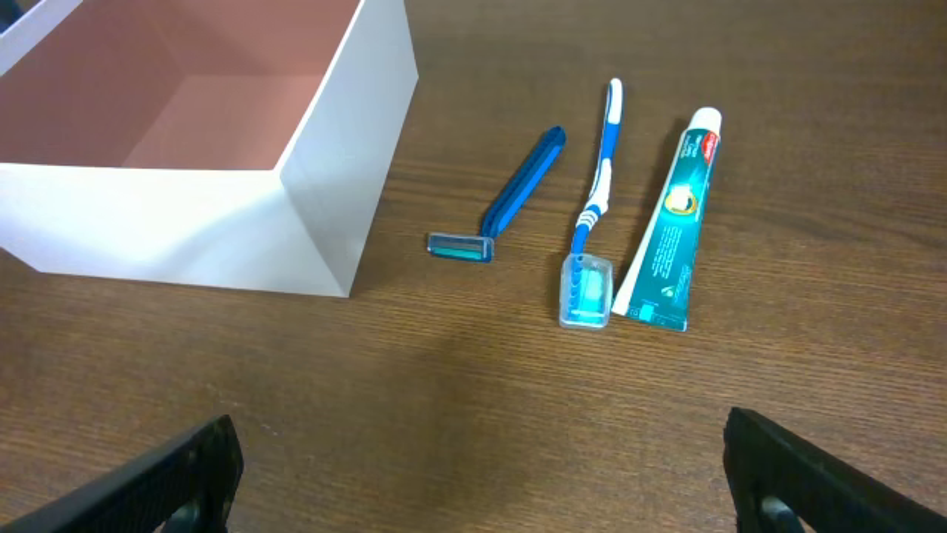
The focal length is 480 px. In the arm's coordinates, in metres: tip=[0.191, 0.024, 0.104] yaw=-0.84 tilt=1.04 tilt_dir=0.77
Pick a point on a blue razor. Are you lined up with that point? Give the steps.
Blue razor: at (455, 246)
Going straight down, the gripper lands at: (490, 519)
Error right in the picture ~ -0.016 m
Error up in the picture ~ 0.132 m
Picture right, in the arm's axes = (cos(yaw), sin(yaw)) = (cos(-0.84), sin(-0.84)) = (0.667, -0.745)
Picture up, in the arm's axes = (-sin(yaw), cos(yaw)) = (0.745, 0.667)
Move = error right * picture right + error up * picture up = -0.016 * (0.667, -0.745) + 0.132 * (0.745, 0.667) = (0.088, 0.100) m
New position = tip + move = (0.191, 0.024) + (0.088, 0.100) = (0.279, 0.124) m
Distance to move = sqrt(0.088**2 + 0.100**2) = 0.133 m
Lined up (within 0.02 m)? 0.133 >= 0.02, so no
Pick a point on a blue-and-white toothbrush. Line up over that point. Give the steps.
Blue-and-white toothbrush: at (583, 289)
Going straight down, the gripper lands at: (490, 519)
Error right in the picture ~ 0.048 m
Error up in the picture ~ 0.098 m
Picture right, in the arm's axes = (cos(yaw), sin(yaw)) = (cos(-0.84), sin(-0.84)) = (0.667, -0.745)
Picture up, in the arm's axes = (-sin(yaw), cos(yaw)) = (0.745, 0.667)
Move = error right * picture right + error up * picture up = 0.048 * (0.667, -0.745) + 0.098 * (0.745, 0.667) = (0.105, 0.030) m
New position = tip + move = (0.191, 0.024) + (0.105, 0.030) = (0.296, 0.054) m
Distance to move = sqrt(0.105**2 + 0.030**2) = 0.109 m
Lined up already (within 0.02 m)? 0.109 >= 0.02, so no
